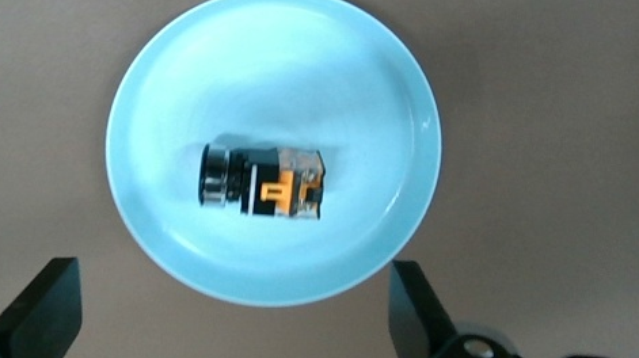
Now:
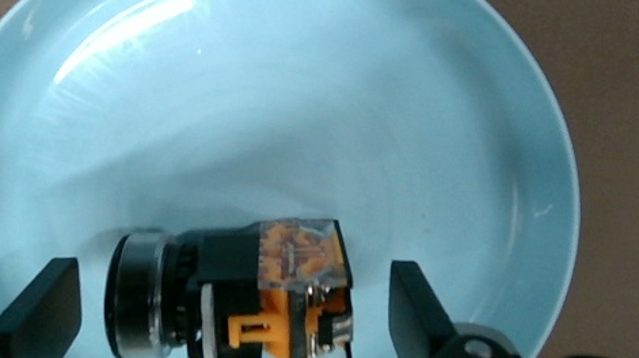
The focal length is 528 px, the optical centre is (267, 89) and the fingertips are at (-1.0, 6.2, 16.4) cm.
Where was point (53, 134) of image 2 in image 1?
[170, 92]
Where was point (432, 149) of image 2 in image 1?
[370, 112]
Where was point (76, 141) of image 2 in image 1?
[182, 96]
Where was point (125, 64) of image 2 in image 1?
[211, 59]
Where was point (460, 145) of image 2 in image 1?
[384, 109]
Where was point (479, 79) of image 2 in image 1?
[394, 75]
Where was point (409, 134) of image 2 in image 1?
[358, 103]
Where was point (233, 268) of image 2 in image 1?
[267, 159]
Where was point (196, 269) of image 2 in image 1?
[247, 159]
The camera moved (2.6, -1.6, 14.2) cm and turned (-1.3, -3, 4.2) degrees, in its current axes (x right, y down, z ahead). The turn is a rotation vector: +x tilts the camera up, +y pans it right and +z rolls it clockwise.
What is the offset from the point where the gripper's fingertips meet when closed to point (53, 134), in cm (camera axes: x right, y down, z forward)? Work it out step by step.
Same point in image 1: (170, 92)
Lens distortion: small
With the camera's turn undone = (170, 92) rotated by (1.3, 3, -4.2) degrees = (198, 86)
Shift in x = 198 - 53 = 145 px
Pixels from centre = 198 - 267 = -69 px
Depth = (focal length * move right - pixels from centre * move ahead) / shift = (528 * 2.6 - (-69) * 14.2) / 145 = (1372.8 - (-979.8)) / 145 = 2352.6 / 145 = 16.2 cm
Right of the camera = (x - centre x) * depth / focal length = (53 - 267) * 16.2 / 528 = -6.6 cm
Down from the camera = (y - centre y) * depth / focal length = (134 - 89) * 16.2 / 528 = 1.4 cm
From the fingertips = (right, down, depth) - fingertips = (-6.6, 1.4, 16.2) - (-1.0, 6.2, 16.4) = (-5.6, -4.8, -0.2) cm
Between the fingers? no
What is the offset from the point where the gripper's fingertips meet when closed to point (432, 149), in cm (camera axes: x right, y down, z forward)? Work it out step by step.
Same point in image 1: (370, 112)
Lens distortion: small
With the camera's turn undone = (370, 112) rotated by (1.3, 3, -4.2) degrees = (400, 92)
Shift in y = 92 - 149 = -57 px
Pixels from centre = 92 - 89 = 3 px
Depth = (focal length * move down - pixels from centre * move ahead) / shift = (528 * (-1.6) - 3 * 14.2) / (-57) = (-844.8 - 42.6) / (-57) = -887.4 / (-57) = 15.6 cm
Right of the camera = (x - centre x) * depth / focal length = (432 - 267) * 15.6 / 528 = 4.9 cm
Down from the camera = (y - centre y) * depth / focal length = (149 - 89) * 15.6 / 528 = 1.8 cm
From the fingertips = (right, down, depth) - fingertips = (4.9, 1.8, 15.6) - (-1.0, 6.2, 16.4) = (5.9, -4.4, -0.8) cm
Between the fingers? no
